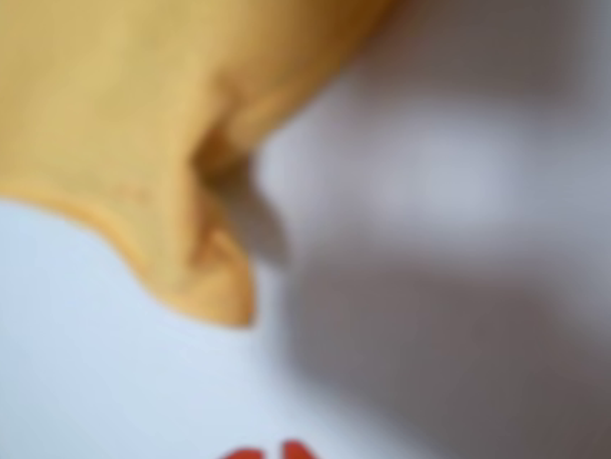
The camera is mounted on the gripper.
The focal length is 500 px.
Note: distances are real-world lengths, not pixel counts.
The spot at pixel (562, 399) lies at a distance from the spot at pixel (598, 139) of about 2 inches.
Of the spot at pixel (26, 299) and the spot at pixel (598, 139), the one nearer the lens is the spot at pixel (598, 139).
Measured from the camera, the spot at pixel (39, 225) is 7 inches away.
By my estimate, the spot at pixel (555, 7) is 3 inches from the camera.
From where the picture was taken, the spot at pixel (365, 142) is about 4 inches away.
